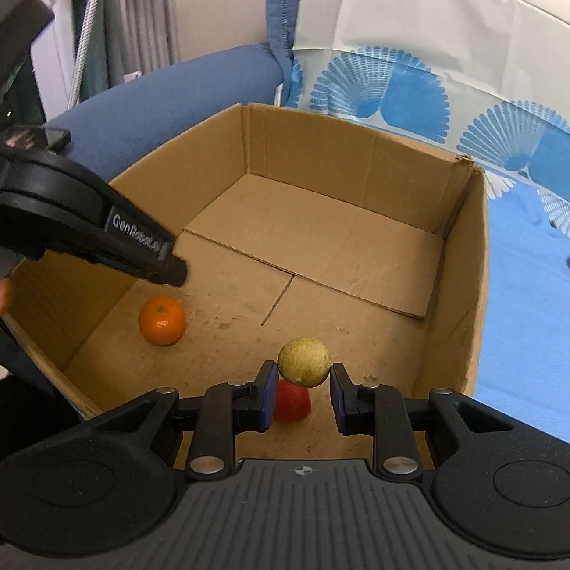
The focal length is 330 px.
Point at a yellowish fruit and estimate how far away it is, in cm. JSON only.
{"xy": [304, 363], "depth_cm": 13.4}
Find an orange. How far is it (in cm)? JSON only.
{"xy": [162, 317], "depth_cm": 23.0}
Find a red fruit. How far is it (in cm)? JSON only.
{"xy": [294, 404], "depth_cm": 19.9}
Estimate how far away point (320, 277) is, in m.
0.30
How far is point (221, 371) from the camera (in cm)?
23.8
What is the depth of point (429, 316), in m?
0.28
